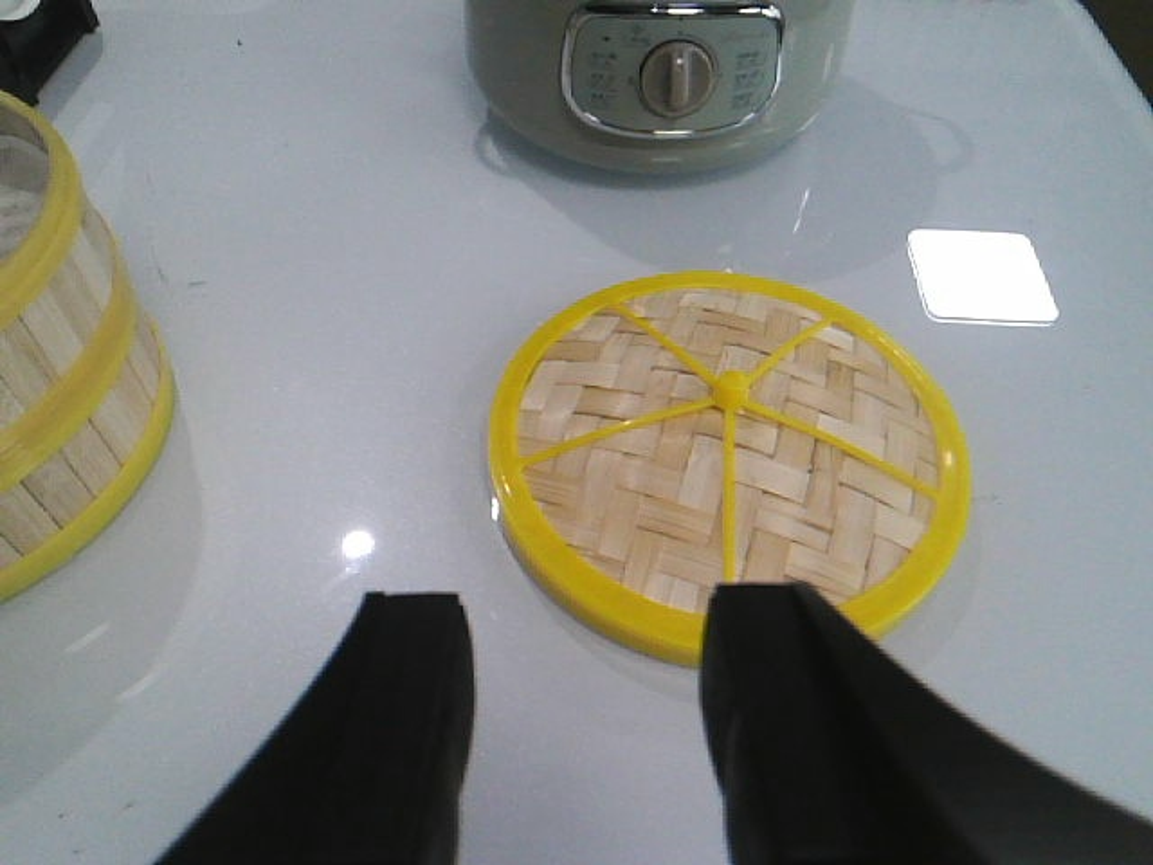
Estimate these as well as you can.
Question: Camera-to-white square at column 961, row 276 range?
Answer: About 509 mm from the camera.

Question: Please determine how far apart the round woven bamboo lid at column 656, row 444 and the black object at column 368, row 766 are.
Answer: roughly 314 mm

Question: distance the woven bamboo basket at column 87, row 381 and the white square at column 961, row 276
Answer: Around 448 mm.

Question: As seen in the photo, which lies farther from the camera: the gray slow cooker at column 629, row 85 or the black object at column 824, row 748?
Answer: Looks like the gray slow cooker.

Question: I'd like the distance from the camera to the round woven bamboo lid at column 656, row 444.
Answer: Approximately 386 mm.

